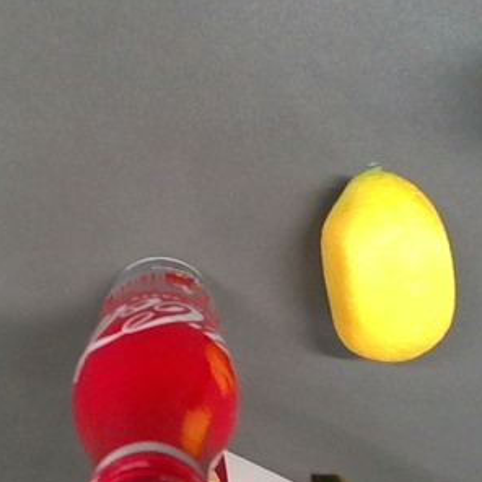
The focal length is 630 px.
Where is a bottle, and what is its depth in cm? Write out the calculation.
Location: (155, 383)
Edge pixels: (78, 434), (232, 434)
Size in the image = 232 − 78 = 154 px
Physical size ≈ 4.3 cm
Depth = focal length × physical size / size in the image = 630 × 4.3 / 154 = 17.6 cm
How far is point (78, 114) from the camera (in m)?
0.28
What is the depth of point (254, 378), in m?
0.31
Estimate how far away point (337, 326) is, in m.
0.28
